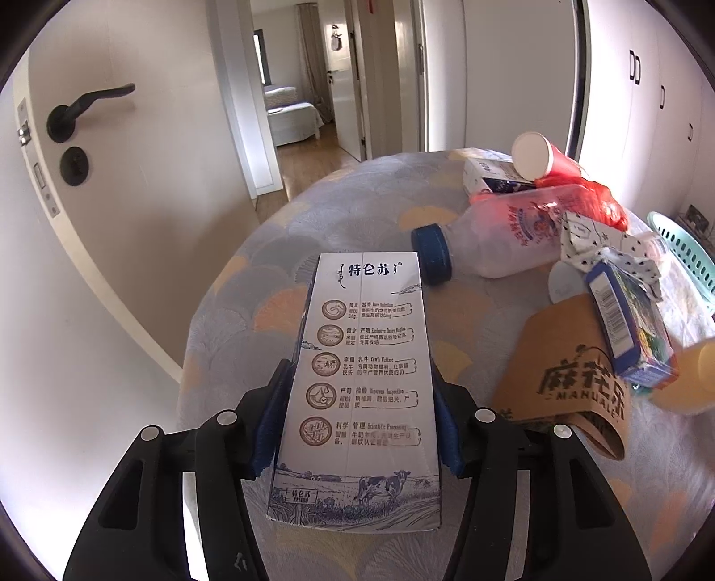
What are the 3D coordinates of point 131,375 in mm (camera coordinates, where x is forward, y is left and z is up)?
(324, 371, -131)

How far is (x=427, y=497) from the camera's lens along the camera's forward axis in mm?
65

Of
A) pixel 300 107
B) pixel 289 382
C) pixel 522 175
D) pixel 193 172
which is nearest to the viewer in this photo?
pixel 289 382

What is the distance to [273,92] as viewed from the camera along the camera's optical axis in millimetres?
3314

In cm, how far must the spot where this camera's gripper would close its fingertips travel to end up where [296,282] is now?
9.4

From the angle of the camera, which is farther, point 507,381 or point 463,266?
point 463,266

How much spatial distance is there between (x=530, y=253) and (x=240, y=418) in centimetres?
18.1

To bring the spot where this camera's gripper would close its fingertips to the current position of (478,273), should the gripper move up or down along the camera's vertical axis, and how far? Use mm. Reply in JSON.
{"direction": "up", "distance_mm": 50}

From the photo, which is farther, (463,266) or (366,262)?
(463,266)

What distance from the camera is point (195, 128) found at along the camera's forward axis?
521 mm

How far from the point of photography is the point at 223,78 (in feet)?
4.457

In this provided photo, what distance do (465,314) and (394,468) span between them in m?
0.117

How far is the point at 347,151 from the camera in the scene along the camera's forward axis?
8.838 ft

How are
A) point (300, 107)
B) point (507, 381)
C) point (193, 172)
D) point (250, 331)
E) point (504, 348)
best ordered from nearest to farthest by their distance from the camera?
point (507, 381) → point (504, 348) → point (250, 331) → point (193, 172) → point (300, 107)

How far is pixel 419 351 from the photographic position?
10.4cm

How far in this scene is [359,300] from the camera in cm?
12.4

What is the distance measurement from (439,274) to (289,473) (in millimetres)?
140

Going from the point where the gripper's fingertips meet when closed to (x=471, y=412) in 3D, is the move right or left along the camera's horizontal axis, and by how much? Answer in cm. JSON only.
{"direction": "right", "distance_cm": 3.7}

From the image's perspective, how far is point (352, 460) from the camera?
0.076m

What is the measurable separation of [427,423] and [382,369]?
27 mm

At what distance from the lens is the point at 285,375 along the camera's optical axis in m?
0.100

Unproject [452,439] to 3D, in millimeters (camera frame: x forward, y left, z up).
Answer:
(70, -28, -43)

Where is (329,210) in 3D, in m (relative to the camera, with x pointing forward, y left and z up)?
(0.263, 0.027, 0.084)

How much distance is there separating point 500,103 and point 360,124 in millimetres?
1727

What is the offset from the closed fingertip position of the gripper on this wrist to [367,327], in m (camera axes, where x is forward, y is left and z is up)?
(-0.016, -0.005, 0.021)

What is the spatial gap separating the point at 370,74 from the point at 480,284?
2154 millimetres

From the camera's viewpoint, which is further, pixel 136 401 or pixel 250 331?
pixel 136 401
